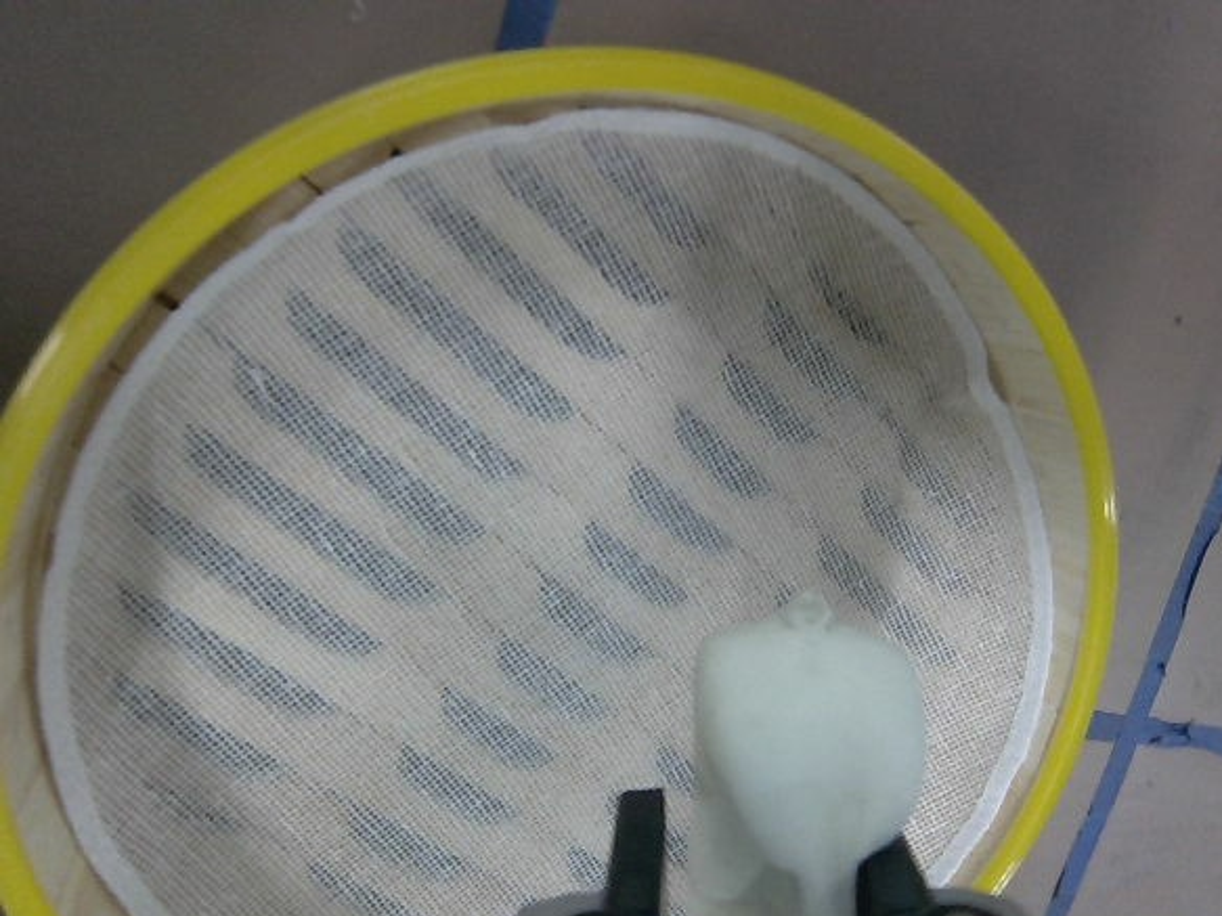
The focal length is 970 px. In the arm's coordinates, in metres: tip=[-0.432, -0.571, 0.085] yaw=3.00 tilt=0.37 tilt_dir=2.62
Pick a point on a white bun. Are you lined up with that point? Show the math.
White bun: pixel (808, 774)
Going straight down, the gripper lands at: (751, 855)
Gap right in the image ≈ 0.007 m
Gap up in the image ≈ 0.017 m
Image right, in the arm's axes = (cos(yaw), sin(yaw)) = (cos(3.00), sin(3.00)) = (-0.990, 0.141)
Image up, in the arm's axes = (-sin(yaw), cos(yaw)) = (-0.141, -0.990)
Move = gap right × image right + gap up × image up = 0.007 × (-0.990, 0.141) + 0.017 × (-0.141, -0.990) = (-0.009, -0.016) m
Goal = tip + move = (-0.432, -0.571) + (-0.009, -0.016) = (-0.441, -0.587) m
Length of the move = √((-0.009)² + (-0.016)²) = 0.018 m
Lined up (within 0.02 m)? 0.018 < 0.02, so yes
